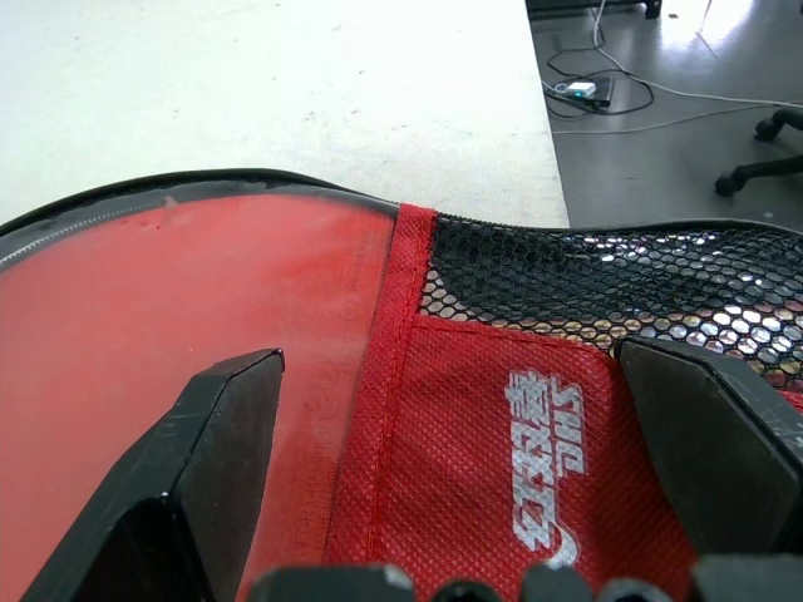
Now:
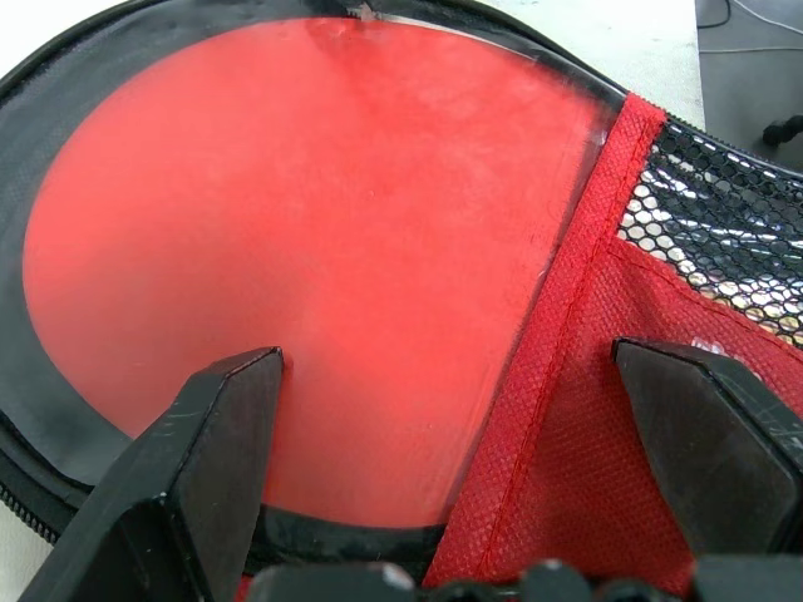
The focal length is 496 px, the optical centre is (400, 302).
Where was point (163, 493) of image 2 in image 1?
on the gripper
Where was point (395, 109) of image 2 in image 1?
[263, 242]
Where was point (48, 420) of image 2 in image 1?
out of view
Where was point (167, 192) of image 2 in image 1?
[53, 355]
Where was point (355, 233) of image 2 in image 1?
hidden
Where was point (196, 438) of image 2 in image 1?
on the gripper
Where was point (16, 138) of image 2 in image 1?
out of view
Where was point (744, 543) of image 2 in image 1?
on the gripper
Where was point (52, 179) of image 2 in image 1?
out of view
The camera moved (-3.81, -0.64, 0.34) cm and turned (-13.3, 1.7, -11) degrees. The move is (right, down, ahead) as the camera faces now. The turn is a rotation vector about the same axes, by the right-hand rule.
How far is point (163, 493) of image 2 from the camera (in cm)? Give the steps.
Match in image 1: it moves with the camera, so can't triangulate
Depth by eye ≈ 5.7 cm
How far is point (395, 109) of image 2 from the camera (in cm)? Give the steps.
Match in image 1: (263, 242)
Lens distortion: small
Without the rotation = (263, 242) rotated by (13.3, -1.7, 11) degrees = (264, 90)
Parallax in x = 264 − 395 = -131 px
Pixels from centre = 264 − 400 = -136 px
Depth = (focal length × move right − pixels from centre × move ahead) ÷ parallax = (496 × (-3.81) − (-136) × 0.34) ÷ (-131) = (-1889.76 − (-46.24)) ÷ (-131) = -1843.52 ÷ (-131) = 14.1 cm
